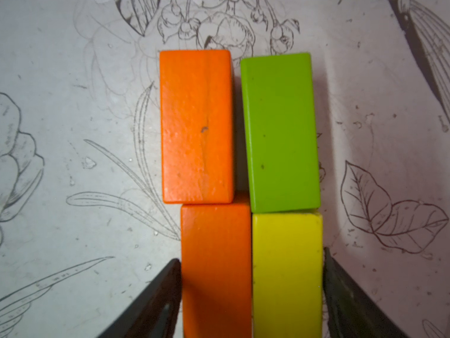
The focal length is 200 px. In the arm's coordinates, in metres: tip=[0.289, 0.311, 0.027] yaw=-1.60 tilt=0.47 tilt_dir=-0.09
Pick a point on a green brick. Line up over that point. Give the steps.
Green brick: pixel (281, 132)
Where the gripper would land: (252, 270)
Offset right in the picture ≈ 0.012 m
Offset up in the picture ≈ 0.060 m
Picture right, in the arm's axes = (cos(yaw), sin(yaw)) = (cos(-1.60), sin(-1.60)) = (-0.029, -1.000)
Picture up, in the arm's axes = (-sin(yaw), cos(yaw)) = (1.000, -0.029)
Move = offset right × picture right + offset up × picture up = 0.012 × (-0.029, -1.000) + 0.060 × (1.000, -0.029) = (0.060, -0.014) m
New position = tip + move = (0.289, 0.311) + (0.060, -0.014) = (0.349, 0.297) m
Length of the move = √(0.060² + (-0.014)²) = 0.062 m
Lined up before the move (within 0.02 m)? 0.062 ≥ 0.02, so no
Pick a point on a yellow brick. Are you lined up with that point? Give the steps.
Yellow brick: pixel (287, 272)
Where the gripper would land: (252, 270)
Offset right in the picture ≈ 0.015 m
Offset up in the picture ≈ 0.005 m
Picture right, in the arm's axes = (cos(yaw), sin(yaw)) = (cos(-1.60), sin(-1.60)) = (-0.029, -1.000)
Picture up, in the arm's axes = (-sin(yaw), cos(yaw)) = (1.000, -0.029)
Move = offset right × picture right + offset up × picture up = 0.015 × (-0.029, -1.000) + 0.005 × (1.000, -0.029) = (0.005, -0.015) m
New position = tip + move = (0.289, 0.311) + (0.005, -0.015) = (0.294, 0.296) m
Length of the move = √(0.005² + (-0.015)²) = 0.016 m
Lined up (within 0.02 m)? 0.016 < 0.02, so yes
